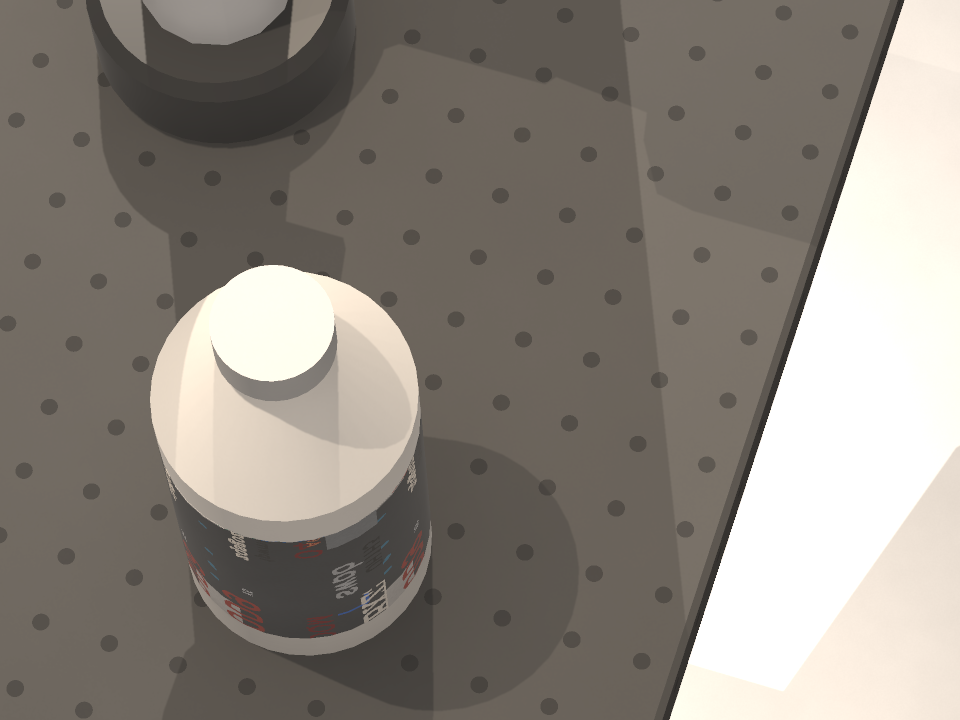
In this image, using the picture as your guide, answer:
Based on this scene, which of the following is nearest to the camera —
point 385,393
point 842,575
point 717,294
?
point 385,393

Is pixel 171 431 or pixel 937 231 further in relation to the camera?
pixel 937 231

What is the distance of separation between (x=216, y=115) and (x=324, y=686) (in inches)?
6.44

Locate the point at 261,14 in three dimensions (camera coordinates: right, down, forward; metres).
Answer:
(-0.060, -0.095, 1.153)

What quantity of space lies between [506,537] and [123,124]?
0.542 feet

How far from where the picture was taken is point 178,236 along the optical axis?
1.178m

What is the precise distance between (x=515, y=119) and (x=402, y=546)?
15.5 centimetres

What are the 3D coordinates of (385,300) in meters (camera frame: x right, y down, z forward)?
(-0.026, -0.017, 1.169)

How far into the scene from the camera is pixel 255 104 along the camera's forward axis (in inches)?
45.82

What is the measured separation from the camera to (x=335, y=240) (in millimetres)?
1176

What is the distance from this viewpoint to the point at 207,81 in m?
1.157

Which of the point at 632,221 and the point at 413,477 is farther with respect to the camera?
the point at 632,221

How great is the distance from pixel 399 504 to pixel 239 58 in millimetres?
160

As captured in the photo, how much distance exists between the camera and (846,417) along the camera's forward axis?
193.7 cm

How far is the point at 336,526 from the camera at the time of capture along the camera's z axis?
3.419 ft

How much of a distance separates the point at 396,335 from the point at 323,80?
0.499 feet

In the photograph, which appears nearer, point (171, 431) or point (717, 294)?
point (171, 431)

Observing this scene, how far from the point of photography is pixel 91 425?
3.796 ft

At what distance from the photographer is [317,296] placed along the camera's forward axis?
1.002m

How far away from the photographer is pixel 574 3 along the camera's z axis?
1.202 metres

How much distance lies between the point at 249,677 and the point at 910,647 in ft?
2.655

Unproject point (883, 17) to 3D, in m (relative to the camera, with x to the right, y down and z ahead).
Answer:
(0.115, -0.098, 1.198)

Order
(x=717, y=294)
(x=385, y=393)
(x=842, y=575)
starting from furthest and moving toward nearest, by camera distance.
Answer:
(x=842, y=575) → (x=717, y=294) → (x=385, y=393)
